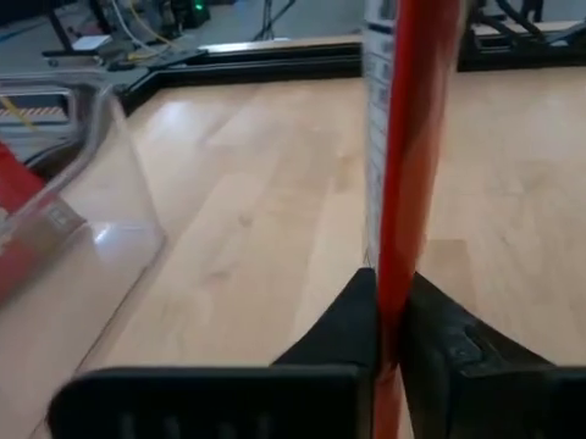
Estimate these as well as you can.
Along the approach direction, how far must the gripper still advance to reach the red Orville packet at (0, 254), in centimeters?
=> 11 centimeters
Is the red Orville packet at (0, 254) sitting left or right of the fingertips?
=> left
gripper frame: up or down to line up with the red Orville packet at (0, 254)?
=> down
